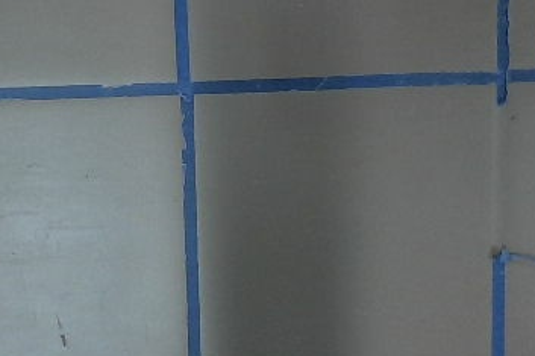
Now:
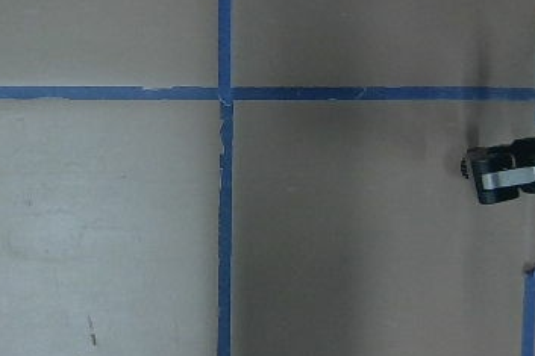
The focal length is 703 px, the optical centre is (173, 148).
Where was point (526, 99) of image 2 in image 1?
[486, 83]
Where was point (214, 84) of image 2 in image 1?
[173, 79]
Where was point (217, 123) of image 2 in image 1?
[178, 118]
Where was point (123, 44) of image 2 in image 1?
[81, 43]
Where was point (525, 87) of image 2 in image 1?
[484, 71]
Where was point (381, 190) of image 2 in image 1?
[345, 179]
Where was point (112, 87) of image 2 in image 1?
[72, 86]
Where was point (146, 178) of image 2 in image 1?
[109, 176]
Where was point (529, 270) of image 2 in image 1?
[496, 254]
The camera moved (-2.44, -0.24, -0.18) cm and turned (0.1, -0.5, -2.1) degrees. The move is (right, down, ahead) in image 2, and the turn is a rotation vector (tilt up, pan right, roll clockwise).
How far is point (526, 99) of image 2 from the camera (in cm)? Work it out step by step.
Same point in image 1: (486, 83)
Lens distortion: small
Without the rotation = (486, 83) rotated by (-0.1, 0.5, 2.1) degrees = (495, 96)
Shift in x = 495 - 526 = -31 px
Pixels from centre = 495 - 173 = 322 px
Depth = (focal length * move right - pixels from centre * move ahead) / shift = (703 * (-2.44) - 322 * (-0.18)) / (-31) = (-1715.32 - (-57.96)) / (-31) = -1657.36 / (-31) = 53.5 cm
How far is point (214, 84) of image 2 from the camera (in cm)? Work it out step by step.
Same point in image 1: (173, 79)
Lens distortion: small
Without the rotation = (173, 79) rotated by (-0.1, 0.5, 2.1) degrees = (182, 80)
Shift in x = 182 - 214 = -32 px
Pixels from centre = 182 - 173 = 9 px
Depth = (focal length * move right - pixels from centre * move ahead) / shift = (703 * (-2.44) - 9 * (-0.18)) / (-32) = (-1715.32 - (-1.62)) / (-32) = -1713.7 / (-32) = 53.6 cm
